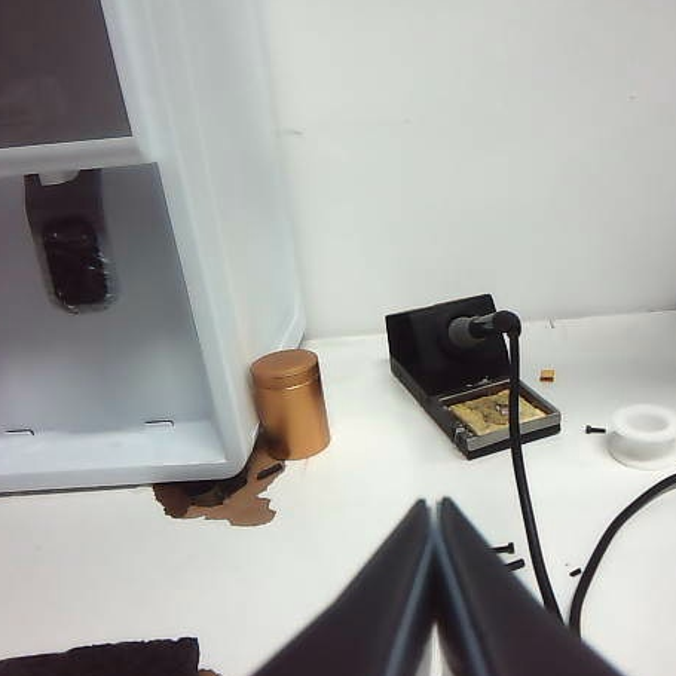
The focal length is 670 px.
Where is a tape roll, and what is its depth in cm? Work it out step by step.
Pixel: (642, 437)
Opposite edges: (636, 467), (648, 404)
Size in pixels = √((648 - 636)² + (467 - 404)²) = 64 px
True size ≈ 4.4 cm
Depth = focal length × true size / size in pixels = 670 × 4.4 / 64 = 46.1 cm
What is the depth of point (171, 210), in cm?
37.6
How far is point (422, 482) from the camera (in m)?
0.433
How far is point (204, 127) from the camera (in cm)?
41.3
